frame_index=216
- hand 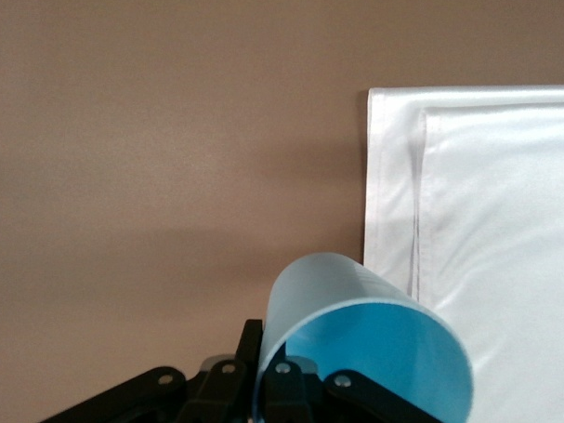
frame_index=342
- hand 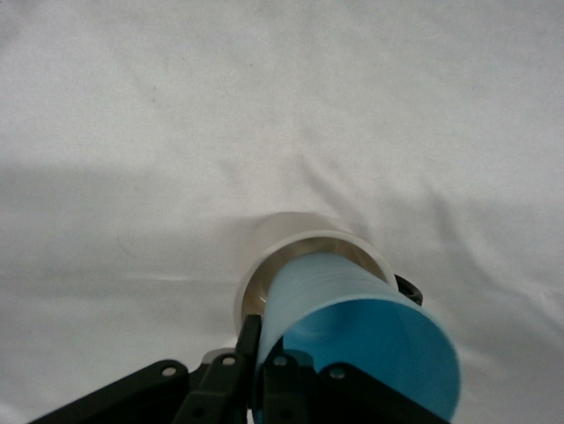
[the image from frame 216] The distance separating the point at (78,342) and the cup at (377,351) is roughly 0.265m.
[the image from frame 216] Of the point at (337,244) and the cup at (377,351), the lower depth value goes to the cup at (377,351).
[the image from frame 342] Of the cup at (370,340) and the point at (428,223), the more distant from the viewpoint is the point at (428,223).
